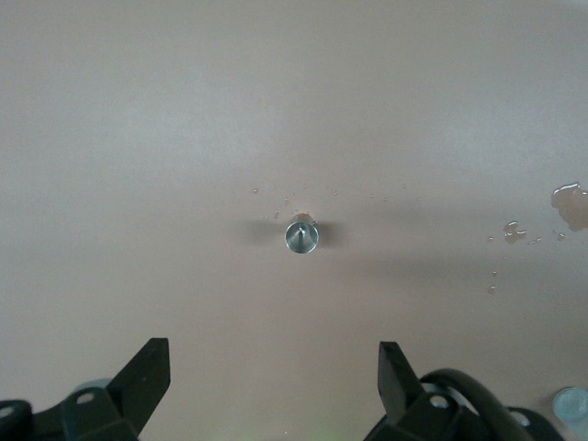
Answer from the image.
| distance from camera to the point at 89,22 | 58 centimeters |
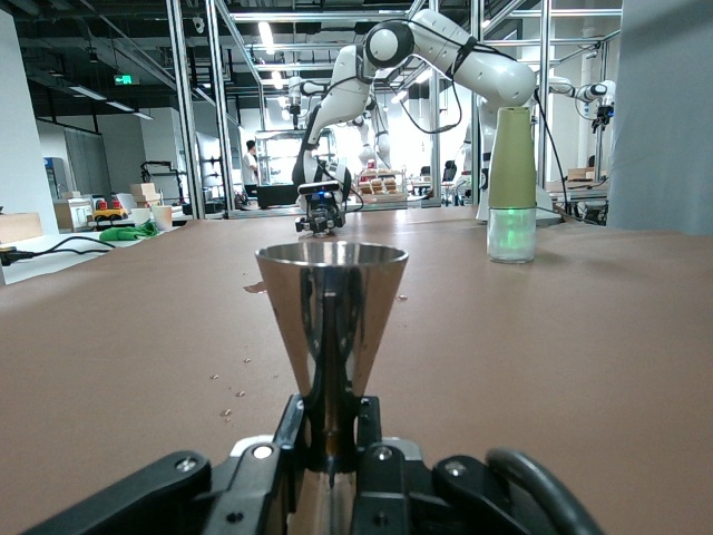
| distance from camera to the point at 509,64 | 93 centimeters |
